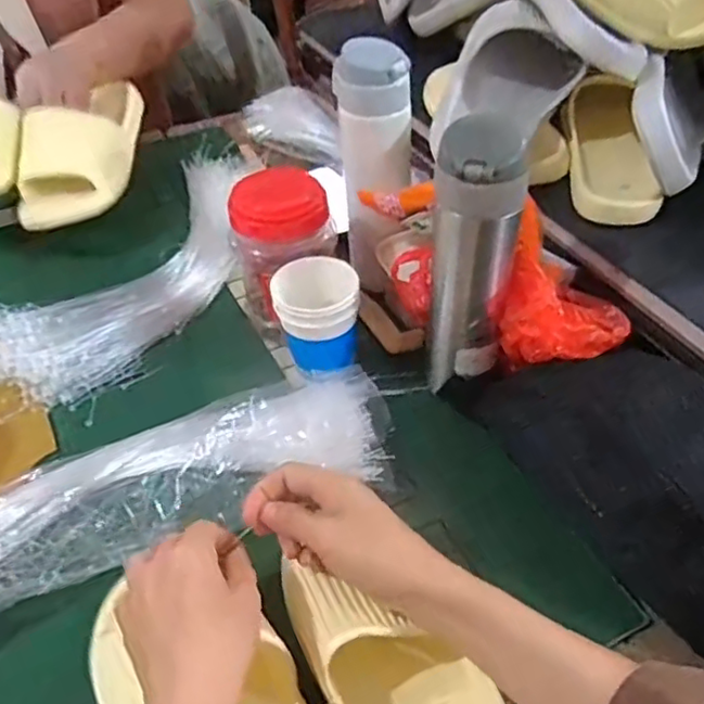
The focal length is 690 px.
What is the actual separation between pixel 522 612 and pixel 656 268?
34.1cm

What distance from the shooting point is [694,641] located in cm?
41.6

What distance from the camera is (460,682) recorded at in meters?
0.396

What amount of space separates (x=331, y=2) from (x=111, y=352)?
1626 mm

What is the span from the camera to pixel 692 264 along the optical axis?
0.551 m

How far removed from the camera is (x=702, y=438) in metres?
0.456

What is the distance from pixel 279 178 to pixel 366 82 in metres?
0.107

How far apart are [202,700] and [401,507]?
0.244 metres

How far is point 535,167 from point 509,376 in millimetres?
246

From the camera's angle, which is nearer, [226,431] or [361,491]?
[361,491]

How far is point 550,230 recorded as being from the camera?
0.624 m

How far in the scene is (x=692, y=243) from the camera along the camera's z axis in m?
0.560

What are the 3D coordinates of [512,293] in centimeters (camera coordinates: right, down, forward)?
(13.0, -4.5, 55.1)

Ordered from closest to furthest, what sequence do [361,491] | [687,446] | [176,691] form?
1. [176,691]
2. [361,491]
3. [687,446]

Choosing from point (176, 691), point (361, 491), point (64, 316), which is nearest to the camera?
point (176, 691)

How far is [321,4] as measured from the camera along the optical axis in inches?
78.04

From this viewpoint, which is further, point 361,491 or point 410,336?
point 410,336

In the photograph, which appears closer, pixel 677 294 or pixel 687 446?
pixel 687 446

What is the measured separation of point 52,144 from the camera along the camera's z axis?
79.8 centimetres

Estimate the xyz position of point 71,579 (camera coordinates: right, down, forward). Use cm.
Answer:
(-19.7, 16.3, 48.5)

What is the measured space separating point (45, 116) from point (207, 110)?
64.5cm

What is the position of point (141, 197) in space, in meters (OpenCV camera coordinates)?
(-0.259, -0.187, 0.906)

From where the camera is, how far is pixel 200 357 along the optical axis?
0.690m
